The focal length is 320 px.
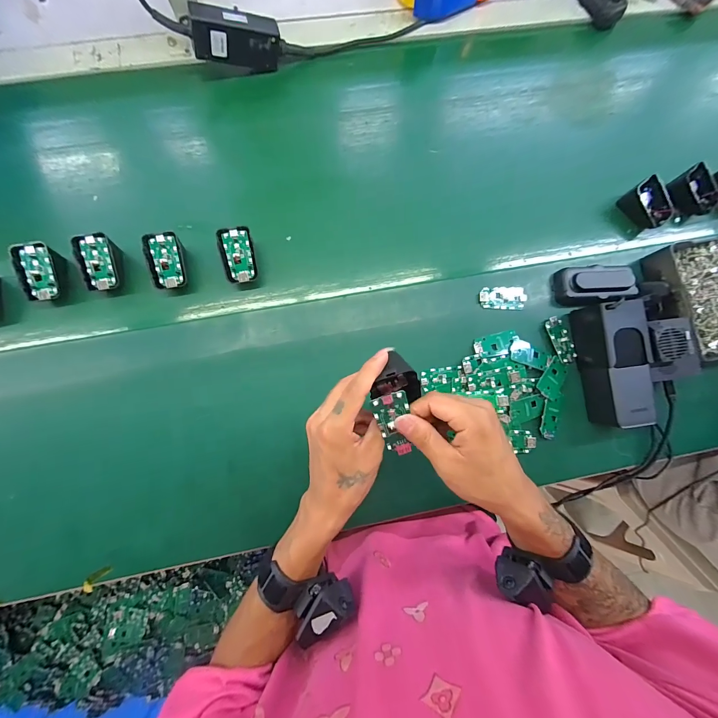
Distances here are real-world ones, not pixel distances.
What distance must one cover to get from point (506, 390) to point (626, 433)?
0.185m

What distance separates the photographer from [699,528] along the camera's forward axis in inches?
22.27

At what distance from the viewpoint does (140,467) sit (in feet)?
1.301

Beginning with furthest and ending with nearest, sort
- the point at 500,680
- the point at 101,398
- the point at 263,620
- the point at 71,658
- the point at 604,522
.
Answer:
the point at 604,522 → the point at 71,658 → the point at 101,398 → the point at 263,620 → the point at 500,680

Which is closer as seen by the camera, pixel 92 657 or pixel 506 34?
pixel 506 34

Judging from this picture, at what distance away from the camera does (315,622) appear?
0.952 ft

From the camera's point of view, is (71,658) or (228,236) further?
(71,658)

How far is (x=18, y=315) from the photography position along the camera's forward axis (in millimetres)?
425

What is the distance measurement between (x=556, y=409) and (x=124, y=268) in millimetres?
620

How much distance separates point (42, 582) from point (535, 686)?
0.501 metres

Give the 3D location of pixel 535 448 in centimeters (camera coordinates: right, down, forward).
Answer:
(23.3, 11.8, 42.4)

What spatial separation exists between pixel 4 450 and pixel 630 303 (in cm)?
78.5

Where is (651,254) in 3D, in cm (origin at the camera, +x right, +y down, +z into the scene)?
(40.7, -14.6, 44.8)

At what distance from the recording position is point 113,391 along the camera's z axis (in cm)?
41.6

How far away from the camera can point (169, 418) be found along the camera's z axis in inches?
16.28

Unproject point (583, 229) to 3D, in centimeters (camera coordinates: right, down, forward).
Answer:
(33.7, -19.4, 48.1)

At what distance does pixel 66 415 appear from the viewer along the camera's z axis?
402mm

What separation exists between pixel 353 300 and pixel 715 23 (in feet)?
2.672

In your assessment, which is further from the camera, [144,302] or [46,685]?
[46,685]

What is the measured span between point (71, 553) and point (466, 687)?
440 millimetres

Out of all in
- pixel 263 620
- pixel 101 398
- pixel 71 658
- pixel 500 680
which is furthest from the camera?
pixel 71 658

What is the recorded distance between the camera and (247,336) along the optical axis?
0.421m

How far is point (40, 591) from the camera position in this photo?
1.198 feet
